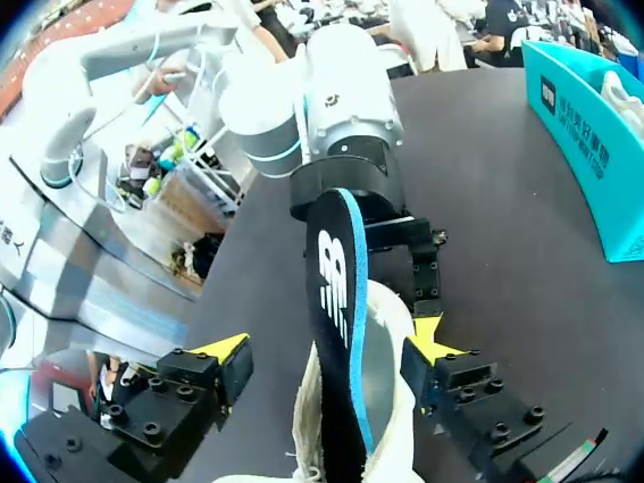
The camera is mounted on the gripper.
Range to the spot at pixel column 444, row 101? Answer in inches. 15.4 inches.
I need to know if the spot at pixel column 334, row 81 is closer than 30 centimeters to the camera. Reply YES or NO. YES.
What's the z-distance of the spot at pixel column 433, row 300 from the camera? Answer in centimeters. 16.3 centimeters.
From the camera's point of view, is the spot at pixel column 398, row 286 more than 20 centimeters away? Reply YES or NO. YES.
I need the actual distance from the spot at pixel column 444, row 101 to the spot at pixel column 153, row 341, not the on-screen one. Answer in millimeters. 977 millimeters.
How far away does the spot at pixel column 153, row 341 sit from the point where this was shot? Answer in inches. 21.4 inches.
